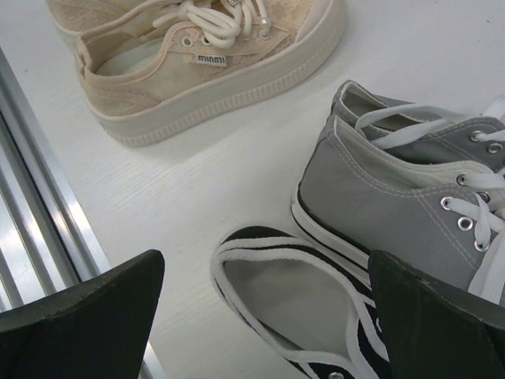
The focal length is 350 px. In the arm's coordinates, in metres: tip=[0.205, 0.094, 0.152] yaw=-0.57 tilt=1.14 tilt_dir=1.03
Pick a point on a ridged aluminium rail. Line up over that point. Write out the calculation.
Ridged aluminium rail: at (34, 176)
Spot straight below the gripper: (276, 283)
Offset right in the picture ≈ -0.233 m
Offset up in the picture ≈ 0.102 m
Picture right, in the arm's axes = (cos(yaw), sin(yaw)) = (cos(-0.57), sin(-0.57)) = (0.842, -0.540)
Picture up, in the arm's axes = (-sin(yaw), cos(yaw)) = (0.540, 0.842)
Move = offset right × picture right + offset up × picture up = -0.233 × (0.842, -0.540) + 0.102 × (0.540, 0.842) = (-0.141, 0.212) m
Target = tip + move = (0.205, 0.094) + (-0.141, 0.212) = (0.064, 0.306) m
Length of the move = √((-0.141)² + 0.212²) = 0.255 m
Lined up before moving (within 0.02 m)? 0.255 ≥ 0.02, so no
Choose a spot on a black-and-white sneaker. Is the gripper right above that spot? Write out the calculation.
Black-and-white sneaker: at (300, 309)
Spot straight below the gripper: (276, 283)
Offset right in the picture ≈ 0.019 m
Offset up in the picture ≈ -0.020 m
Picture right, in the arm's axes = (cos(yaw), sin(yaw)) = (cos(-0.57), sin(-0.57)) = (0.842, -0.540)
Picture up, in the arm's axes = (-sin(yaw), cos(yaw)) = (0.540, 0.842)
Move = offset right × picture right + offset up × picture up = 0.019 × (0.842, -0.540) + (-0.020) × (0.540, 0.842) = (0.005, -0.027) m
Target = tip + move = (0.205, 0.094) + (0.005, -0.027) = (0.210, 0.067) m
Length of the move = √(0.005² + (-0.027)²) = 0.027 m
Lined up (within 0.02 m)? 0.027 ≥ 0.02, so no
